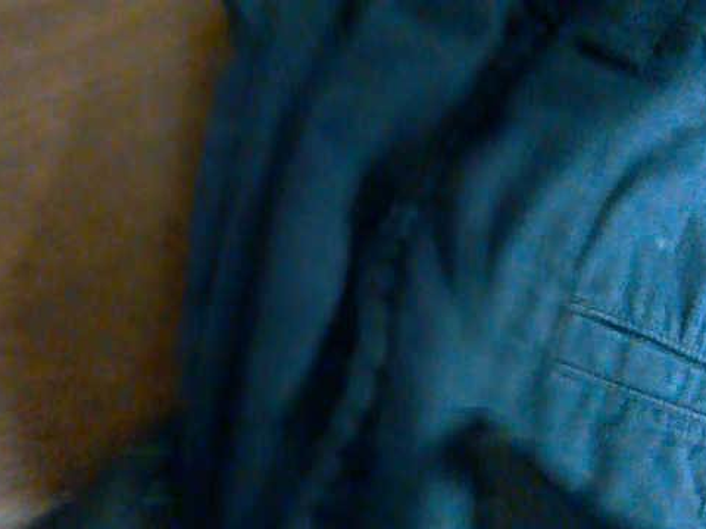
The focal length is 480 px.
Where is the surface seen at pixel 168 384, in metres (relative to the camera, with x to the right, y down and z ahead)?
(-0.041, 0.027, 0.103)

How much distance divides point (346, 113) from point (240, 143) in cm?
3.1

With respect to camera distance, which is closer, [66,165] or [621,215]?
[66,165]

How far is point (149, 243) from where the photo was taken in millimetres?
100

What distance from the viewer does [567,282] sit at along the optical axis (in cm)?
19.0

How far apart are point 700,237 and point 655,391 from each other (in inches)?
3.08

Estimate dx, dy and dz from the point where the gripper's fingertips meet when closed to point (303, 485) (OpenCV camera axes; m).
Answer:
(-0.006, 0.022, 0.025)

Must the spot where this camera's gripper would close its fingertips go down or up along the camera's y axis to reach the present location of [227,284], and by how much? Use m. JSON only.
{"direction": "up", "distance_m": 0.029}

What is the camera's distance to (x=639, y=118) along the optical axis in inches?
7.97

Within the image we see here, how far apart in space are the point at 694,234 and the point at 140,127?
0.246 meters

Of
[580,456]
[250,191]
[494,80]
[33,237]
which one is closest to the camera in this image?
[33,237]

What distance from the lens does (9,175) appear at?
8.7cm

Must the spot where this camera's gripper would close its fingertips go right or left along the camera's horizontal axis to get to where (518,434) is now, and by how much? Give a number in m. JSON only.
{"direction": "right", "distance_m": 0.064}

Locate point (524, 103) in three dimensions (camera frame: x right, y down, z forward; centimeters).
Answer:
(6.0, -5.6, 17.1)

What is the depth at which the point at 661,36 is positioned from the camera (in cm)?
20.4

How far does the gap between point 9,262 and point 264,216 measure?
53mm

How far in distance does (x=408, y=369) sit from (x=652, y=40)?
17.4cm

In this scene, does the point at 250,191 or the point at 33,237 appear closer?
the point at 33,237

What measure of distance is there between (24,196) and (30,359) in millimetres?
32

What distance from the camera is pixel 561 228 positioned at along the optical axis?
185 millimetres

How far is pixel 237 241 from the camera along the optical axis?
11.1cm

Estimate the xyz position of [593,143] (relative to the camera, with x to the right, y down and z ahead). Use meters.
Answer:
(0.093, -0.047, 0.189)

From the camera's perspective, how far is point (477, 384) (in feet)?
0.533

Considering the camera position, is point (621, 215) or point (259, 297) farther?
point (621, 215)

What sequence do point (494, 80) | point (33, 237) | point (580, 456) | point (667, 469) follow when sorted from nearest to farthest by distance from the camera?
point (33, 237)
point (494, 80)
point (580, 456)
point (667, 469)

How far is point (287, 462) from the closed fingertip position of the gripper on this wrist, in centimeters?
2.9

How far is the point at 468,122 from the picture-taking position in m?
0.155
